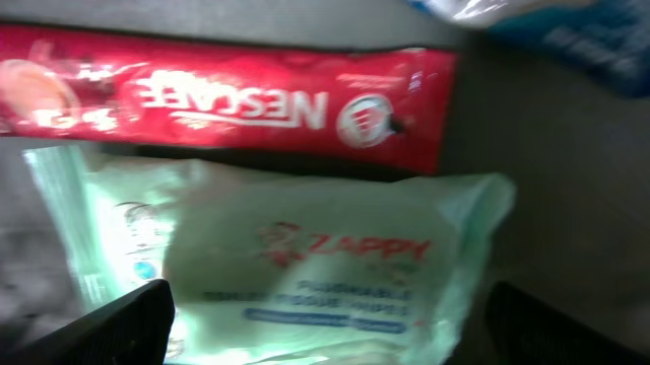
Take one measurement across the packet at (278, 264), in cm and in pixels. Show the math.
Real span ≈ 12.5 cm
Edges: (67, 250), (478, 278)
Span in the image = √((478 - 67)² + (278 - 250)²) = 412 px
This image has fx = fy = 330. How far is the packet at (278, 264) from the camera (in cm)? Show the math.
Depth = focal length · real span / span in the image = 330 · 12.5 / 412 = 10.0 cm
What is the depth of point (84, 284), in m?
0.104
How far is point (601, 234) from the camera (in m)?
0.120
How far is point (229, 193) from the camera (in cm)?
9.0
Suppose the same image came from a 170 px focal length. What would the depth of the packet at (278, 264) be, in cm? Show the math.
Depth = focal length · real span / span in the image = 170 · 12.5 / 412 = 5.2 cm
